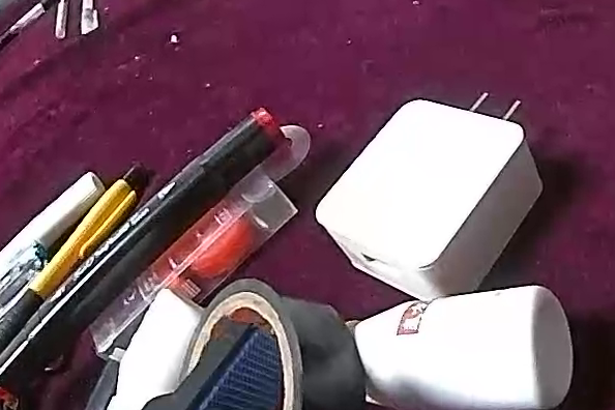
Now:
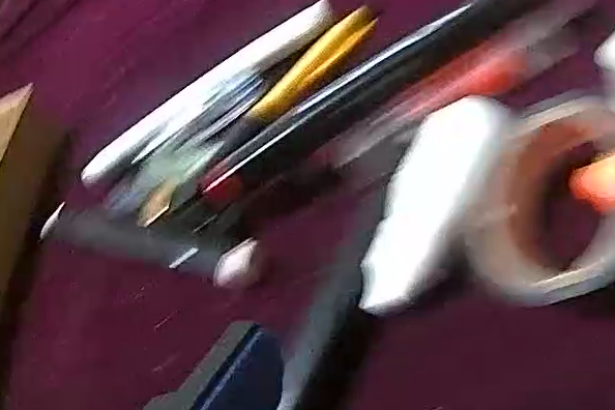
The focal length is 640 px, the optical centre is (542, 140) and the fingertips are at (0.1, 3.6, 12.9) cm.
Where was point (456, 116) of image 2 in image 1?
[164, 303]
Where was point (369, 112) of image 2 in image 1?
[127, 285]
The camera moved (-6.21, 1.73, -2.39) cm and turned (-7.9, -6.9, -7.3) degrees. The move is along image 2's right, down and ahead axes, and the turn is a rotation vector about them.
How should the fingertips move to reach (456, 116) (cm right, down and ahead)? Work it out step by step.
In image 1: (164, 303)
Lens distortion: too large to triangulate
Estimated depth ~ 18.9 cm
Right of the camera = (x - centre x) * depth / focal length = (456 - 542) * 18.9 / 640 = -2.5 cm
Down from the camera = (y - centre y) * depth / focal length = (116 - 140) * 18.9 / 640 = -0.7 cm
Offset = (right, down, depth) - fingertips = (-2.5, -0.7, 18.9) - (0.1, 3.6, 12.9) = (-2.6, -4.3, 6.0) cm
Between the fingers? no
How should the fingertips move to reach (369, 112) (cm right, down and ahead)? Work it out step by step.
In image 1: (127, 285)
Lens distortion: too large to triangulate
Estimated depth ~ 21.1 cm
Right of the camera ~ -5.9 cm
Down from the camera ~ -1.0 cm
Offset = (right, down, depth) - fingertips = (-5.9, -1.0, 21.1) - (0.1, 3.6, 12.9) = (-6.0, -4.6, 8.2) cm
Between the fingers? no
